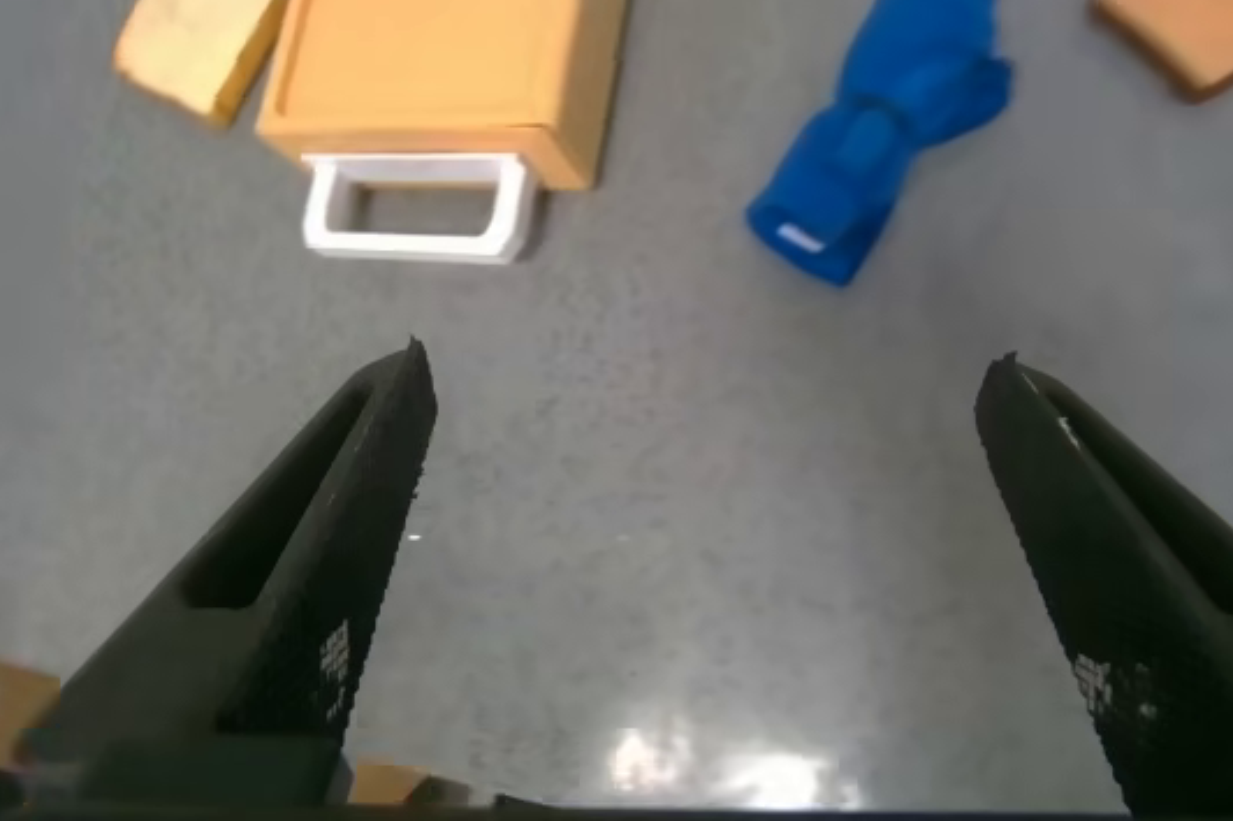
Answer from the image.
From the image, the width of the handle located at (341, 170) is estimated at 6 centimetres.
